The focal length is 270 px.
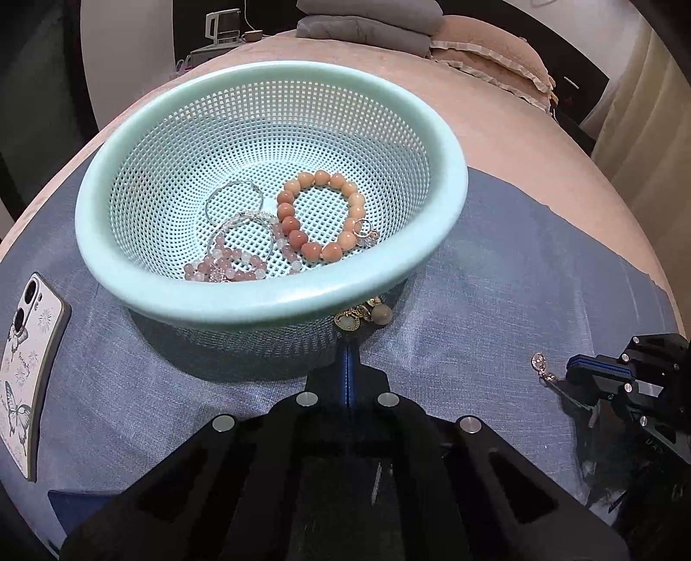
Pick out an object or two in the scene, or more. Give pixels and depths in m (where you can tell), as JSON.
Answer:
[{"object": "pink bead bracelet", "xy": [224, 268]}, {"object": "silver ring bangle", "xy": [235, 201]}, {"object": "phone", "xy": [25, 371]}, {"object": "basket", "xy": [276, 297], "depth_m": 0.065}, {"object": "orange bead bracelet", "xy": [321, 215]}, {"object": "blue cloth", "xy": [496, 302], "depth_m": 0.161}]

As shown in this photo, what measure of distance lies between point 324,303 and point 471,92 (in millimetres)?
789

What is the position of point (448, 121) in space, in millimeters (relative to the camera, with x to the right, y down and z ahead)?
(156, -241, 325)

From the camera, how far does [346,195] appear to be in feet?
0.604

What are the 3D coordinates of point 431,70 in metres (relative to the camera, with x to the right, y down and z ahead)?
(0.274, -0.666, 0.612)

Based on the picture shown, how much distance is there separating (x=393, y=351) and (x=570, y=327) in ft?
0.536

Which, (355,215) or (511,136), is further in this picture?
(511,136)

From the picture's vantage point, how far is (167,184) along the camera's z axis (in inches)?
5.83

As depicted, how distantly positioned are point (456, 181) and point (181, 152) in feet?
0.599

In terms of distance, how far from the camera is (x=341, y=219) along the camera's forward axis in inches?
6.90

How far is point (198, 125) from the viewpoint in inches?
6.03

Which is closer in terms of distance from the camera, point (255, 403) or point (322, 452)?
point (322, 452)

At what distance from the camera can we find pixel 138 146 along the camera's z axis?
0.114 meters

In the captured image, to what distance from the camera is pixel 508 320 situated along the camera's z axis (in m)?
0.155

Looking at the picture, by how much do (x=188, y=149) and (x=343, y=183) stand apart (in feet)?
0.401

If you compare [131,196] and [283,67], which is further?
[283,67]

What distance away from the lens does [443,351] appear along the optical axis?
139 mm

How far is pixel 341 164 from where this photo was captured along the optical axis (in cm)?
19.4
